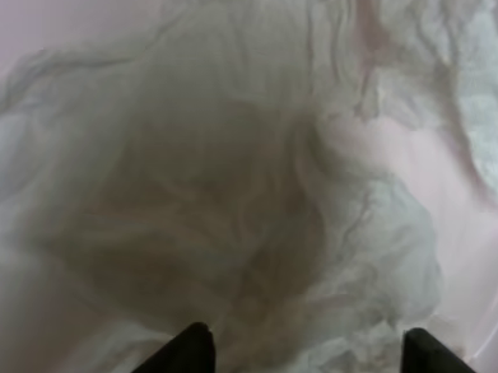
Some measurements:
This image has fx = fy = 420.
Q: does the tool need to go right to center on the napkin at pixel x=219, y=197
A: No
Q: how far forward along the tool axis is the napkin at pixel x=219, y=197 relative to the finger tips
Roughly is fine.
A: 2 centimetres
